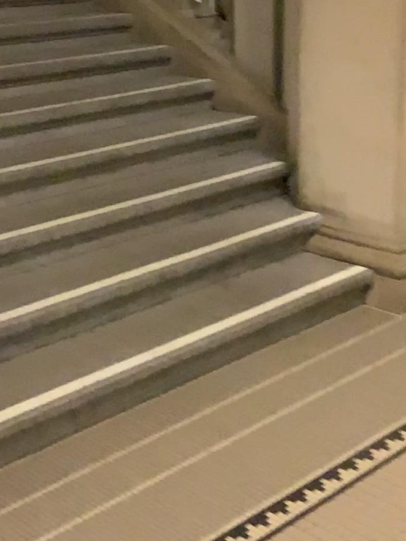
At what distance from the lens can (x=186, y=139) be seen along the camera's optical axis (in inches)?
180

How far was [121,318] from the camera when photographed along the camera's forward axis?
3.50m

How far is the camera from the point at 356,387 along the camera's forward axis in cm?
340

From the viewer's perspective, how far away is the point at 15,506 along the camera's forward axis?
2.72 m

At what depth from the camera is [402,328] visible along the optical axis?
3.87m

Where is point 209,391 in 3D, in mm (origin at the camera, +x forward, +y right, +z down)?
(3378, 19, 410)

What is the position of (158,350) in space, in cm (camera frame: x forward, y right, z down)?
(336, -15, 27)

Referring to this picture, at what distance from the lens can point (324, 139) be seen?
420cm

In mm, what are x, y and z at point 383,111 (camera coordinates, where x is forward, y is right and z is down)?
(3953, 730, -642)

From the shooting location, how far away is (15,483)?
9.25 feet

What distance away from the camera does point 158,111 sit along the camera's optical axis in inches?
183

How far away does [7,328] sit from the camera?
127 inches
